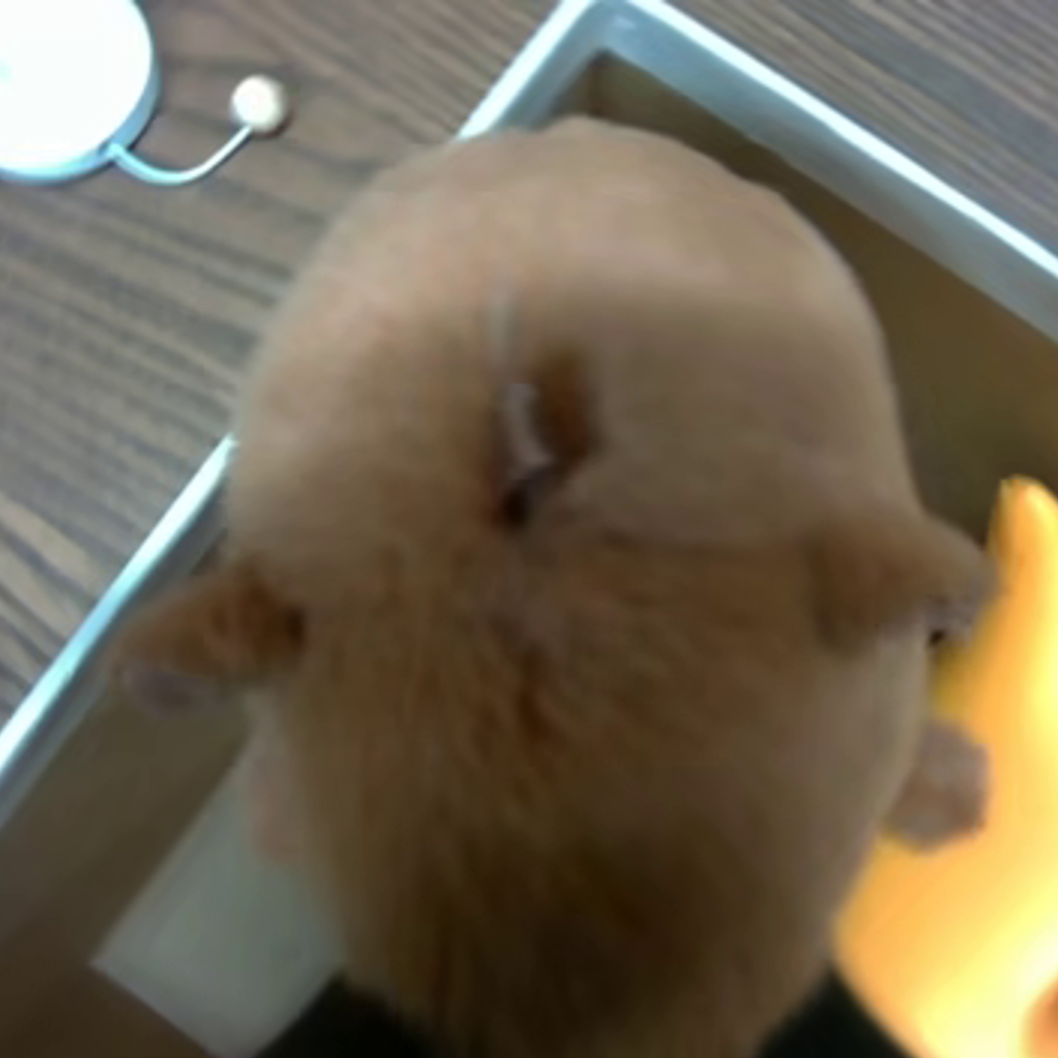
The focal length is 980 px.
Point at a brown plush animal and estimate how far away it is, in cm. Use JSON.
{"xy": [582, 585], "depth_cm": 7.2}
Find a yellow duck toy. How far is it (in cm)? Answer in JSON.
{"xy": [1023, 930], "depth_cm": 14.3}
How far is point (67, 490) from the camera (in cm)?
21.6
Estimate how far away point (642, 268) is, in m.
0.083
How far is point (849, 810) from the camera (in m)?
0.073
